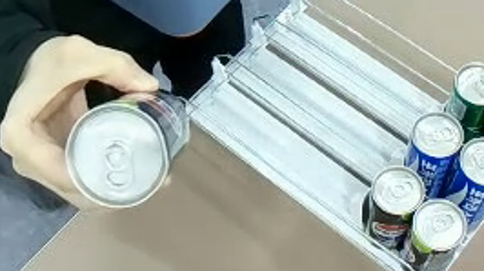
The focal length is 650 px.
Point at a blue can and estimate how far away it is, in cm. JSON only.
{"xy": [437, 137], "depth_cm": 62.8}
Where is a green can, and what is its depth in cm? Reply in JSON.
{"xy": [477, 91], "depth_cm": 65.2}
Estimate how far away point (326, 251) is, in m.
0.725
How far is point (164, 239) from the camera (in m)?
0.740
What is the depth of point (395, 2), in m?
0.885
